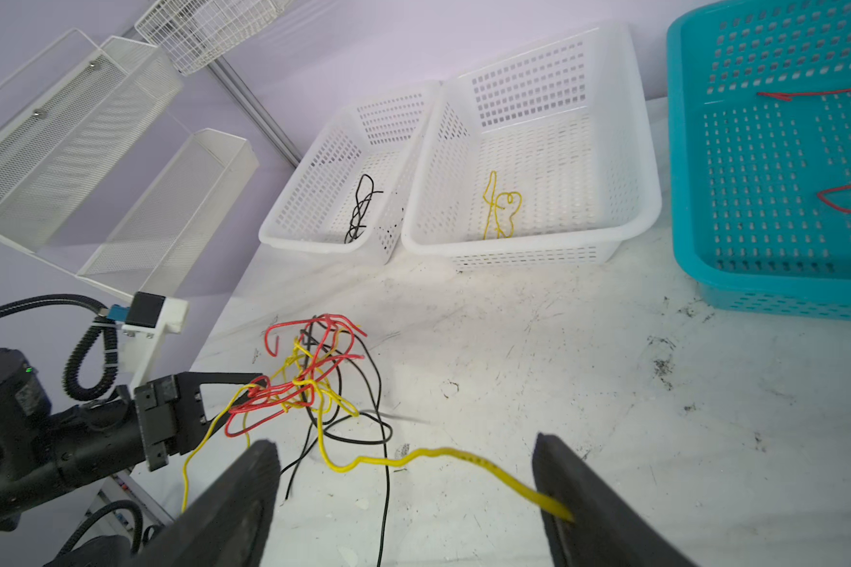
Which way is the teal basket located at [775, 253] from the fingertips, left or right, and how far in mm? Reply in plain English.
To line the gripper up with the teal basket located at [775, 253], it needs to move 361 millimeters right.
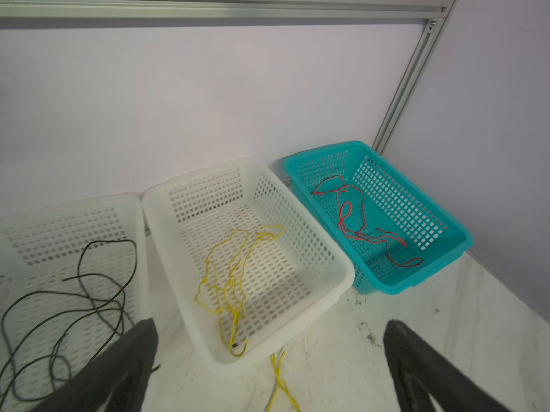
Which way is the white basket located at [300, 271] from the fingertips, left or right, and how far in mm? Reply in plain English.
To line the gripper up with the white basket located at [300, 271], it needs to move 62 millimeters right.
